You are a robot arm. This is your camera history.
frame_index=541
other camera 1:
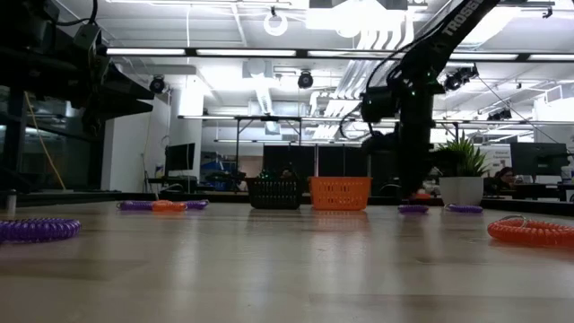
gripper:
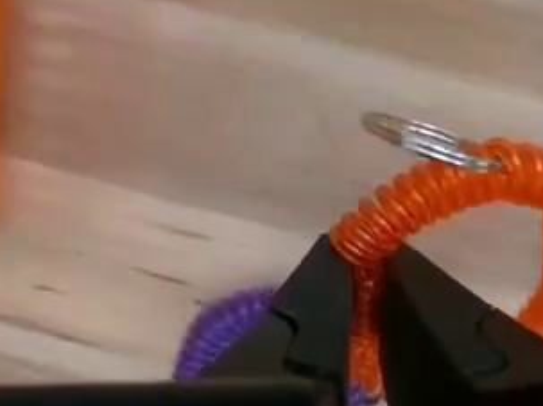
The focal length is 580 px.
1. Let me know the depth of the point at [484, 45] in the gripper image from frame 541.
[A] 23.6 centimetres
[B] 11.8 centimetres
B
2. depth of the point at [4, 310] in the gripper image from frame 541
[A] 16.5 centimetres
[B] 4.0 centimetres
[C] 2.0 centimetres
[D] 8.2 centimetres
A
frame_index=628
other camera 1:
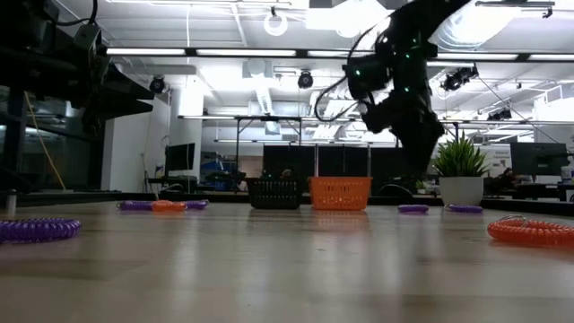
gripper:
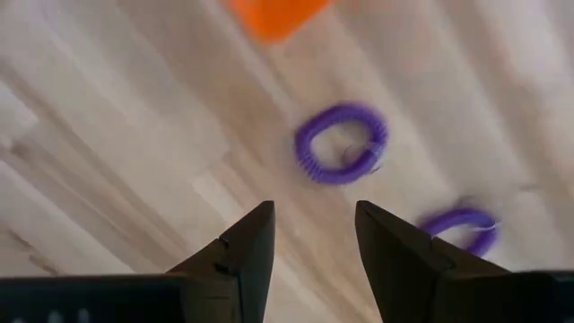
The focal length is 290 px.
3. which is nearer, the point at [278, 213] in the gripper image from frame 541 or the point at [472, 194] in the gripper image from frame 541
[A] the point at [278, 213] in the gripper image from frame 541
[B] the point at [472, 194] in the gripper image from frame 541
B
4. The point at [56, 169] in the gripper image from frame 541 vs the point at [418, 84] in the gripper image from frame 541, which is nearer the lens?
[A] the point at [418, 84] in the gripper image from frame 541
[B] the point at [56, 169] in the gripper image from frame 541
A
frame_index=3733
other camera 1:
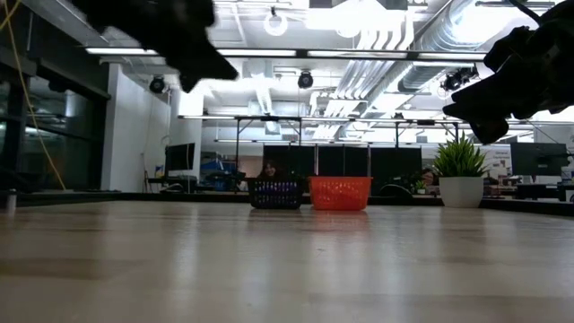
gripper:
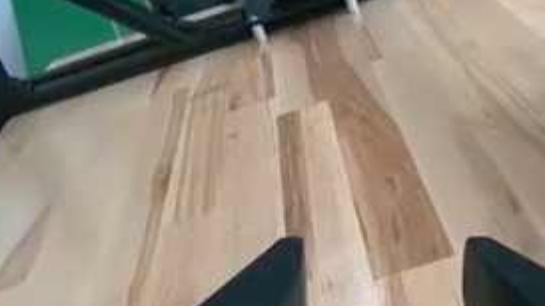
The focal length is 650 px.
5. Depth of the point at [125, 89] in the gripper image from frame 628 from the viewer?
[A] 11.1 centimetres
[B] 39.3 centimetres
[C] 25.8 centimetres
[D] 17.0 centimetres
D
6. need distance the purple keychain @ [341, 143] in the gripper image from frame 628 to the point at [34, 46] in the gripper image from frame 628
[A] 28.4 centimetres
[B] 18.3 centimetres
B
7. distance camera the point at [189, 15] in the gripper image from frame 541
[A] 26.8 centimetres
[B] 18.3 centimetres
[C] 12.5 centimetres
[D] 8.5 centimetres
C
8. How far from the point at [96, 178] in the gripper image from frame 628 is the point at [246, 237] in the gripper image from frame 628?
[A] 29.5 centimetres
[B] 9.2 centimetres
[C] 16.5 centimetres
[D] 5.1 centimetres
C
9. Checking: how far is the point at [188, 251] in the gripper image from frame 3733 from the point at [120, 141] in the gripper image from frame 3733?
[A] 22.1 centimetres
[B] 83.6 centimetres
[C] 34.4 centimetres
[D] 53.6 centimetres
A
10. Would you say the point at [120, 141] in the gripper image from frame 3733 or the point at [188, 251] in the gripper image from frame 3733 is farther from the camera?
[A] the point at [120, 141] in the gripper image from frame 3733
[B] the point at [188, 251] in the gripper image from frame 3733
A
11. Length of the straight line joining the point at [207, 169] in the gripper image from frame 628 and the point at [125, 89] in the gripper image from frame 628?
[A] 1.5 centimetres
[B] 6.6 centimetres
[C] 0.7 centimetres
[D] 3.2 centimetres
B
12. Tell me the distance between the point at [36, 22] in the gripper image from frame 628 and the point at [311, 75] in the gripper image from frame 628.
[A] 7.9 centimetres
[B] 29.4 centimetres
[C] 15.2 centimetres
C
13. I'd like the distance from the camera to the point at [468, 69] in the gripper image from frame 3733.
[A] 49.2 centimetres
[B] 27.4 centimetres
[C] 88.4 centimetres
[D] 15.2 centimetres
A
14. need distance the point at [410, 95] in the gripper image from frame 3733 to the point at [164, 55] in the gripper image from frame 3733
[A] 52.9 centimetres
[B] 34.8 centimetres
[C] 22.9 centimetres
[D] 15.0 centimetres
B
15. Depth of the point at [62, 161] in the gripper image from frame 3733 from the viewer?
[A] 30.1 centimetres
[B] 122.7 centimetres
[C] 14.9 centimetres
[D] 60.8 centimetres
D
